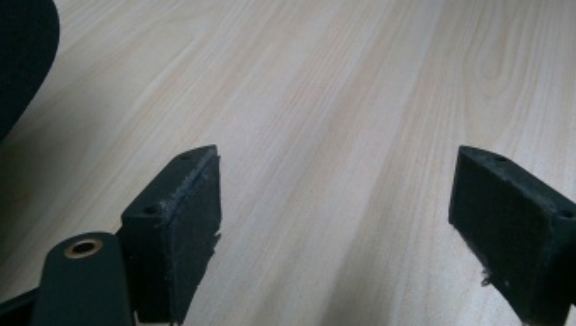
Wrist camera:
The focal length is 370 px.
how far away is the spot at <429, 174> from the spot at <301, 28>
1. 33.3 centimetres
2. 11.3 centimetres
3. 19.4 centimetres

2.

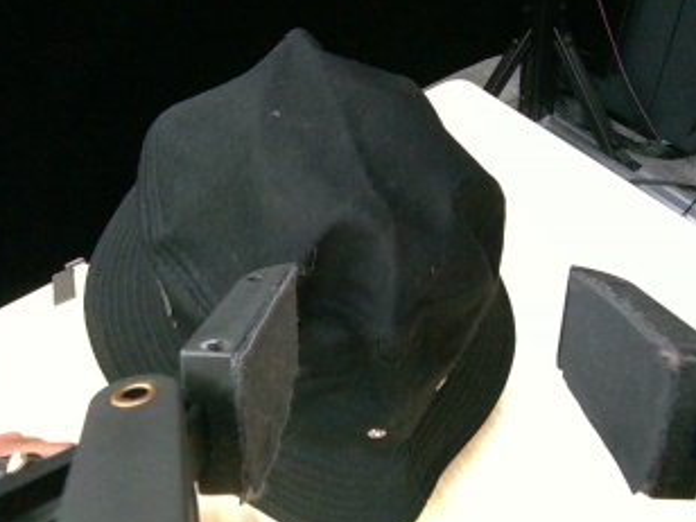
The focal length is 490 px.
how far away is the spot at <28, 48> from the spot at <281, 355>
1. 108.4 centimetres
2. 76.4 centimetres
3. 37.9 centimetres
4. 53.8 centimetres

1.

